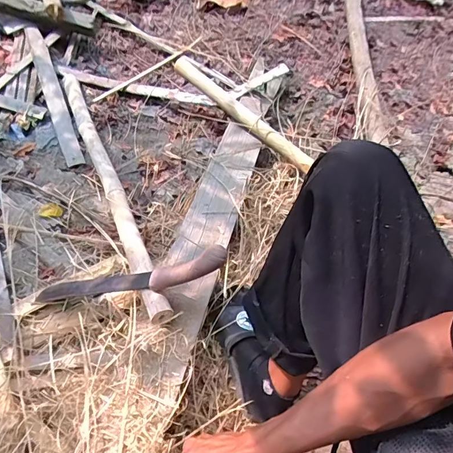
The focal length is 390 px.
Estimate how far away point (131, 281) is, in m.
0.64
